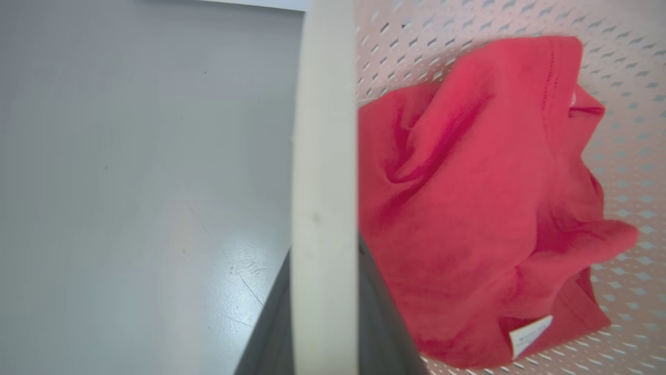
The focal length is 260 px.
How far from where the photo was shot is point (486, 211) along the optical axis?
128mm

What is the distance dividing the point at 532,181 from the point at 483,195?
2.7 centimetres

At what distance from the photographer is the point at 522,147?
129 mm

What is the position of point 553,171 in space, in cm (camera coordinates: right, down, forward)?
(12.6, -0.6, 13.9)

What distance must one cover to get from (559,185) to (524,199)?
42 millimetres

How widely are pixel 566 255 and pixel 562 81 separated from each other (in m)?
0.099

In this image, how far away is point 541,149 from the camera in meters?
0.132

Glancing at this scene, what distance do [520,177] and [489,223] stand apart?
2.8cm

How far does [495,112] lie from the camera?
12.8 cm

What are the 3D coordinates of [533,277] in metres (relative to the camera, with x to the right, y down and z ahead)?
(0.106, 0.051, 0.129)

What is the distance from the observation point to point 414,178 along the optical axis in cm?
14.1

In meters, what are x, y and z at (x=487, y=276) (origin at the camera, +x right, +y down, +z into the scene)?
(0.079, 0.048, 0.127)

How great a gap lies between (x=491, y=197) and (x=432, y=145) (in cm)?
4.0

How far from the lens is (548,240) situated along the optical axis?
135 millimetres

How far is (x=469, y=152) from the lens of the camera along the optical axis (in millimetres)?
128

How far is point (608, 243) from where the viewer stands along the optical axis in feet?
0.394

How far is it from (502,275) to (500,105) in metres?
0.088

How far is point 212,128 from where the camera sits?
0.565 feet
